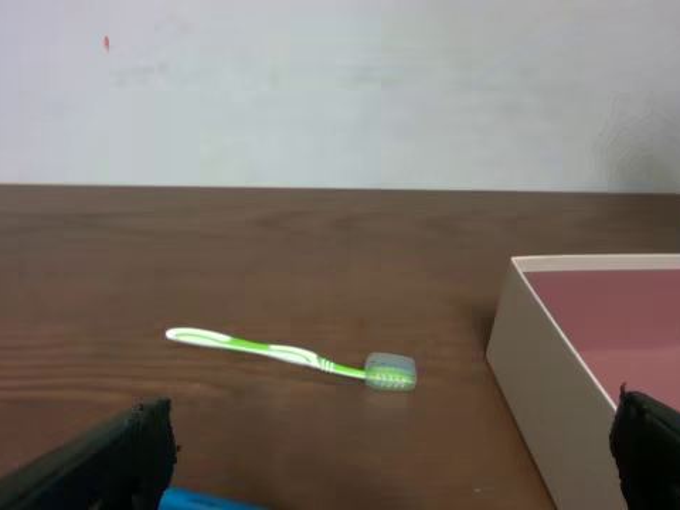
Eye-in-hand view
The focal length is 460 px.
- Could you tell me how far apart the surface at (75, 196) and the surface at (197, 405) really are?
- ~384 mm.
- Estimate depth: the surface at (138, 458).
- ~89 mm.
- Find the distance between the surface at (75, 196) and the camera.
- ~576 mm.
- Could you estimate how far the surface at (353, 230) is from the camera?
- ~523 mm.
